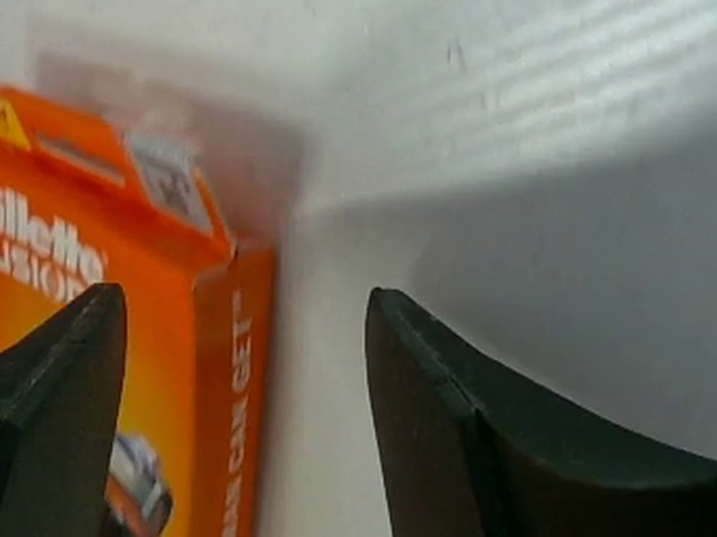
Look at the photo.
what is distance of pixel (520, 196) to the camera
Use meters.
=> I'd estimate 0.139 meters.
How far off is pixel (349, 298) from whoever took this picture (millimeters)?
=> I'd estimate 168 millimeters.
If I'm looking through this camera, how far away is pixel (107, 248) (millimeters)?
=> It's roughly 175 millimeters from the lens.
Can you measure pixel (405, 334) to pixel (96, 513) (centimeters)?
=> Around 5.5 centimeters.
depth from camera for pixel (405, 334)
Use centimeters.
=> I'd estimate 11.7 centimeters.
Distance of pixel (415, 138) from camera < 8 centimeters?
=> no
